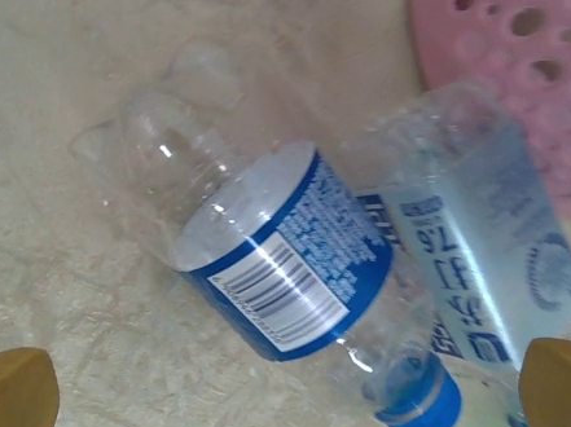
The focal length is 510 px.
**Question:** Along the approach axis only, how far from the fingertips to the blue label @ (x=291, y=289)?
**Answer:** 4 cm

